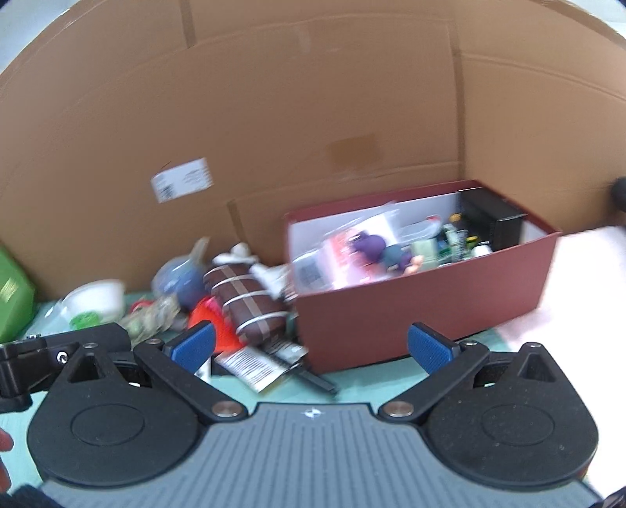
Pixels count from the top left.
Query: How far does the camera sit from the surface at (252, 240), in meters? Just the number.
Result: 0.408
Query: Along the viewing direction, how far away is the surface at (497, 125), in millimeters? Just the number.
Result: 337
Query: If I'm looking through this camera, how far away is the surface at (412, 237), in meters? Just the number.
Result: 0.297
